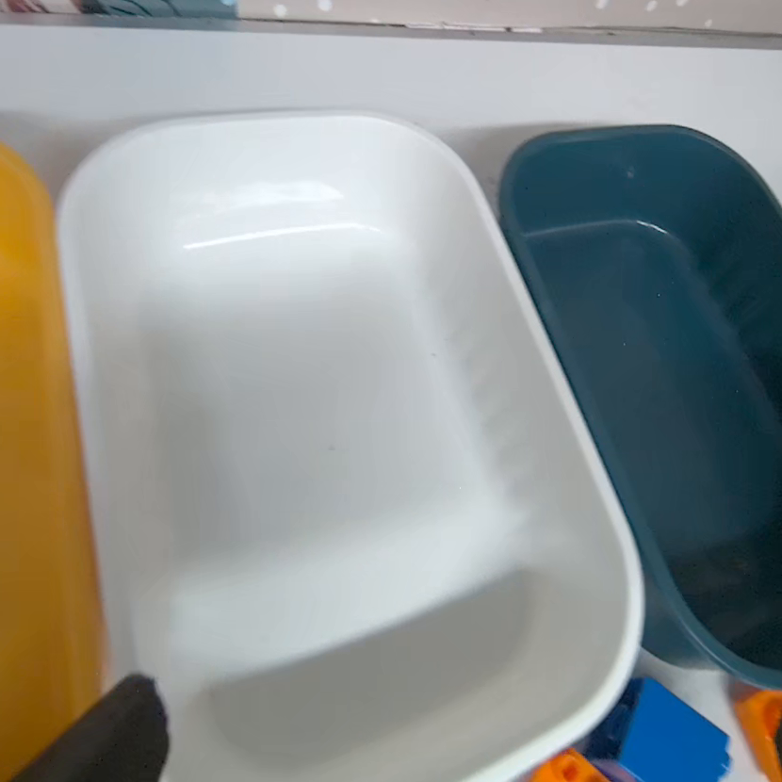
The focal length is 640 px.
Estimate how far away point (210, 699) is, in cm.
22.1
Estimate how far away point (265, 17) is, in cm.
41.8
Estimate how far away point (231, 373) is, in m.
0.277
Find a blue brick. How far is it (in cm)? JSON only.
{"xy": [656, 746], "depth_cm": 23.0}
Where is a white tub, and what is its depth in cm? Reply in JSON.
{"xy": [367, 546], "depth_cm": 26.0}
